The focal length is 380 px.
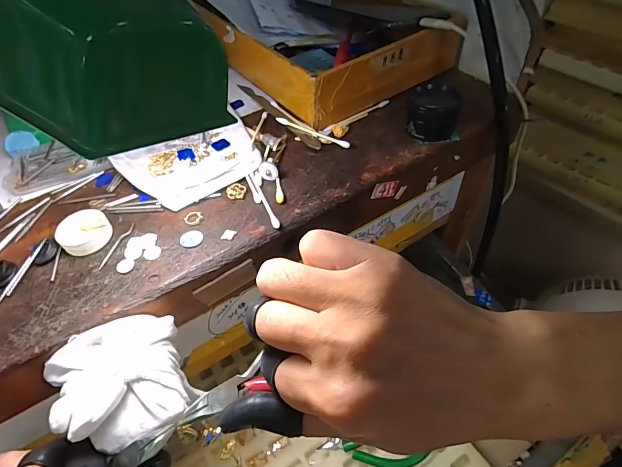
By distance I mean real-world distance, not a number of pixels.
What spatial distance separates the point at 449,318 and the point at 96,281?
21.0 cm

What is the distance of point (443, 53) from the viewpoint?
35.8cm

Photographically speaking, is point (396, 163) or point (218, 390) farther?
point (396, 163)

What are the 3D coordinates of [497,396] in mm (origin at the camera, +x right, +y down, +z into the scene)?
(79, 69, 162)

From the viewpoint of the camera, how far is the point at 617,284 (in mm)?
518

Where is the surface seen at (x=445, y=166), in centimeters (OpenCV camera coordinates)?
(11.5, -5.7, 32.6)

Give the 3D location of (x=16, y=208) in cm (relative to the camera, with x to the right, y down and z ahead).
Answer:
(-22.6, -1.9, 29.3)

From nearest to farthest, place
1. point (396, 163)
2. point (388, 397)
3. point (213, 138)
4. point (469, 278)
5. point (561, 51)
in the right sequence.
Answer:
point (388, 397) < point (396, 163) < point (213, 138) < point (469, 278) < point (561, 51)

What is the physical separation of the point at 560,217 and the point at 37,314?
0.73m

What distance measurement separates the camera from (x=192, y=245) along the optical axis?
0.841ft

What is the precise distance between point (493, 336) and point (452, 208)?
0.904 ft

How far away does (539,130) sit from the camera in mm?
589

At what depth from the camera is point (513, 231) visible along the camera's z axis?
0.73m

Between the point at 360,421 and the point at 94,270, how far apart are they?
7.70 inches

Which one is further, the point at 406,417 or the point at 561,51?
the point at 561,51

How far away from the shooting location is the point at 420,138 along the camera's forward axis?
1.015 ft

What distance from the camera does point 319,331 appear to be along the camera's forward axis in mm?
156

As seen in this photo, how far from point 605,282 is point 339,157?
46.4cm

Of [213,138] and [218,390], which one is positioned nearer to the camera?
[218,390]

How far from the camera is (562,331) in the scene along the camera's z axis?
0.563 feet

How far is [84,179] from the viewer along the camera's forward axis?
0.31 metres

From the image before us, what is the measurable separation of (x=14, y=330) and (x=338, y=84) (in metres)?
0.28

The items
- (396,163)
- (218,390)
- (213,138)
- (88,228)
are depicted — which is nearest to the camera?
(218,390)
